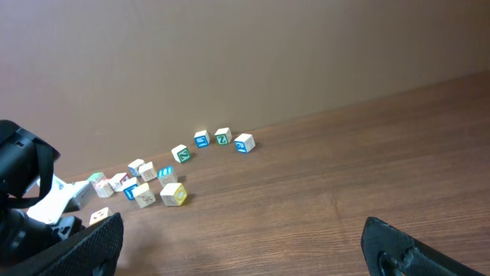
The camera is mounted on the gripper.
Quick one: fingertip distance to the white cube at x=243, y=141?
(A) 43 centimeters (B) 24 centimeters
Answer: (A)
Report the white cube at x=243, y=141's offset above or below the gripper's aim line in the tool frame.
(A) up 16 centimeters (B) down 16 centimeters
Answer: (B)
